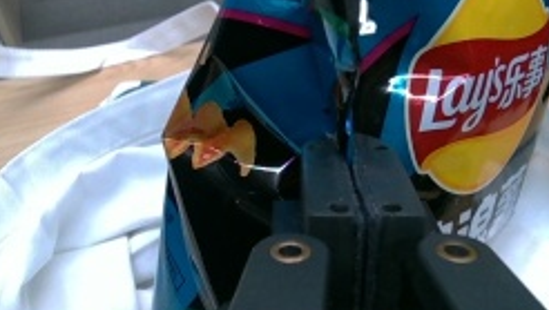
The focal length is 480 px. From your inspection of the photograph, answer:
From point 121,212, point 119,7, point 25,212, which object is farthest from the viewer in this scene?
point 119,7

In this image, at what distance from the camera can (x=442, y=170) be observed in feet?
0.41

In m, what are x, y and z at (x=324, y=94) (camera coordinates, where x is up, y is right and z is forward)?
(0.015, 0.012, 0.117)

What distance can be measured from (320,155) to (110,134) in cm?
19.3

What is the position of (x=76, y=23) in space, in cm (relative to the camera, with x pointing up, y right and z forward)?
(42.4, -63.3, 156.0)

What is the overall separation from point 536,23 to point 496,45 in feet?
0.05

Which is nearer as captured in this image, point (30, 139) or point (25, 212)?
point (25, 212)

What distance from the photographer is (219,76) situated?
12.8 centimetres

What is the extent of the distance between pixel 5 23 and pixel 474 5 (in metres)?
1.43

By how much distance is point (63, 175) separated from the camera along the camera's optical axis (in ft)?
0.82

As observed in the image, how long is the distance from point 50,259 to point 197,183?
158 millimetres

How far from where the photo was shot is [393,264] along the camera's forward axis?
81mm

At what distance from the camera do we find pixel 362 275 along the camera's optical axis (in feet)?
0.27

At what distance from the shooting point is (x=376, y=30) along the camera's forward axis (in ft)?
0.35

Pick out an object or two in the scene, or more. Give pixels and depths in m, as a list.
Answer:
- chip bag (378, 61): 0.109 m
- tote bag (45, 248): 0.230 m

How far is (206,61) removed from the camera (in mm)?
132

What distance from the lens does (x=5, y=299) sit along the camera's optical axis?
20.5 centimetres

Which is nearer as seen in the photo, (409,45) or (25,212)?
(409,45)
